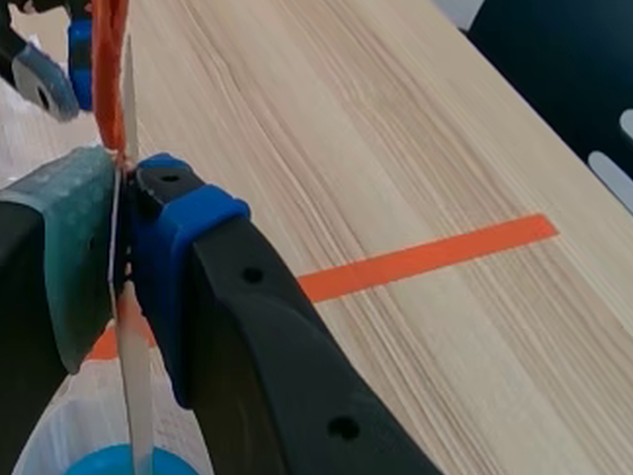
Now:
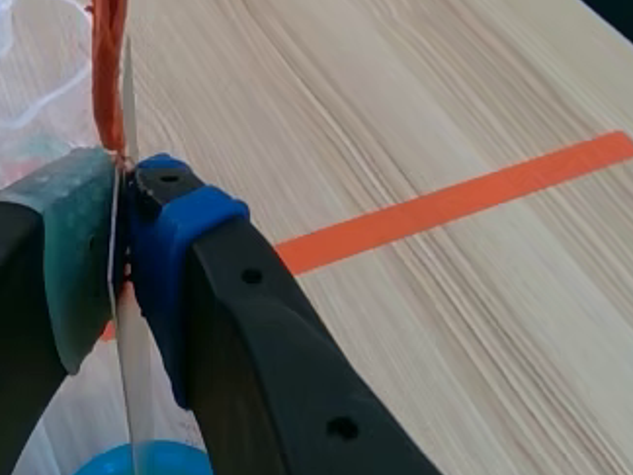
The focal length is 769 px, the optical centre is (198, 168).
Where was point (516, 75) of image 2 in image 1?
[459, 159]
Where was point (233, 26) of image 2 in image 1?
[221, 98]
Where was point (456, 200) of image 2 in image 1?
[398, 263]
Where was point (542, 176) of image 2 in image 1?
[471, 248]
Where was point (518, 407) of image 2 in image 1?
[433, 438]
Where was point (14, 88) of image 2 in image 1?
[33, 142]
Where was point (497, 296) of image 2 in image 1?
[424, 346]
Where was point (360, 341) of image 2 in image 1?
hidden
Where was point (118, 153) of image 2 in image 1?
on the gripper
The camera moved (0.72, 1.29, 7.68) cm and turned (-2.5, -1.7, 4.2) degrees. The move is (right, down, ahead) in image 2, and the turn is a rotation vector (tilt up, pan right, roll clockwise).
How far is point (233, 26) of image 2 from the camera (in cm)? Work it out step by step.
In image 1: (221, 98)
Lens distortion: small
Without the rotation = (221, 98) rotated by (2.5, 1.7, -4.2) degrees = (238, 62)
Shift in y = 62 − 26 = 36 px
Pixels from centre = 62 − 168 = -106 px
Depth = (focal length × move down − pixels from centre × move ahead) / shift = (769 × 1.29 − (-106) × 7.68) / 36 = (992.01 − (-814.08)) / 36 = 1806.09 / 36 = 50.2 cm
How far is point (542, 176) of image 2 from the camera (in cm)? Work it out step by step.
In image 1: (471, 248)
Lens distortion: small
Without the rotation = (471, 248) rotated by (2.5, 1.7, -4.2) degrees = (500, 194)
Shift in x = 500 − 542 = -42 px
Pixels from centre = 500 − 198 = 302 px
Depth = (focal length × move right − pixels from centre × move ahead) / shift = (769 × 0.72 − 302 × 7.68) / (-42) = (553.68 − 2319.36) / (-42) = -1765.68 / (-42) = 42.0 cm
